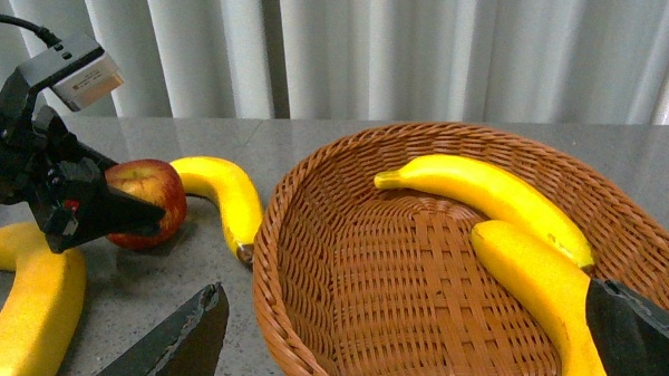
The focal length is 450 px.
Tool tip moves 10 centimetres along its heading. Still short of the basket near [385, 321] afterwards?
=> Yes
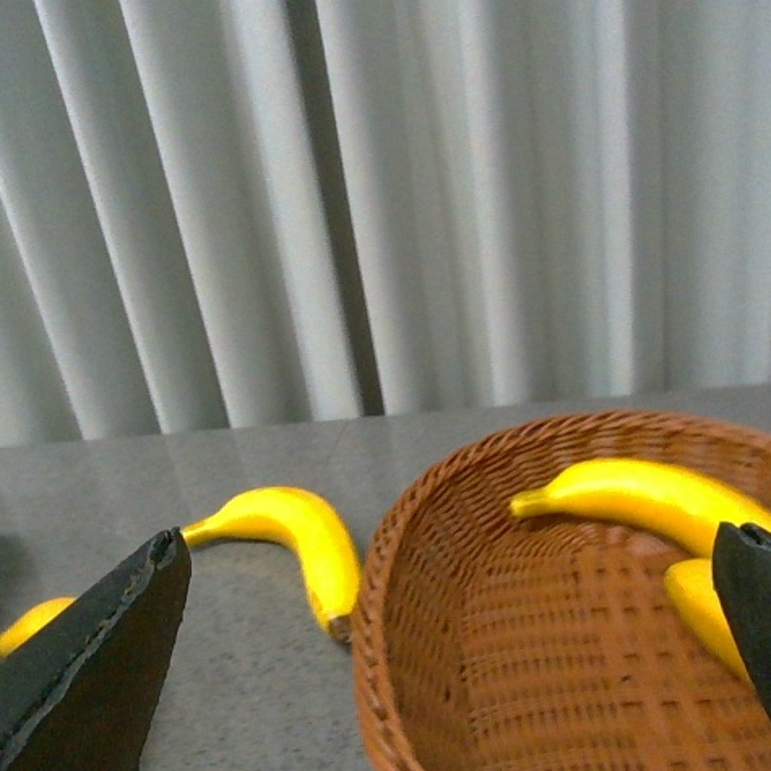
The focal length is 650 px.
Tool tip moves 30 centimetres along its heading. Still short of the basket near [523, 648] afterwards?
=> No
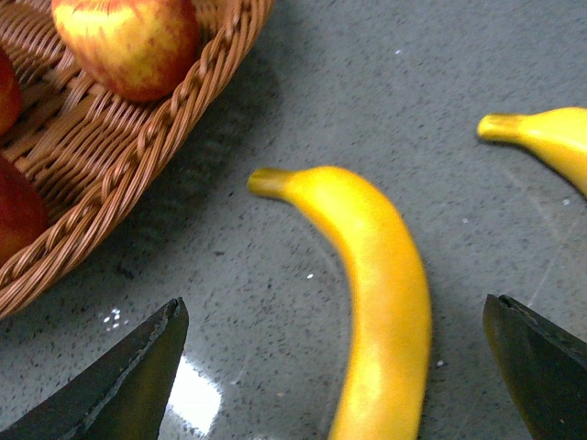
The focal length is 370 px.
Tool tip moves 7.1 centimetres along its heading. Still short of the apple basket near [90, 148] afterwards?
=> Yes
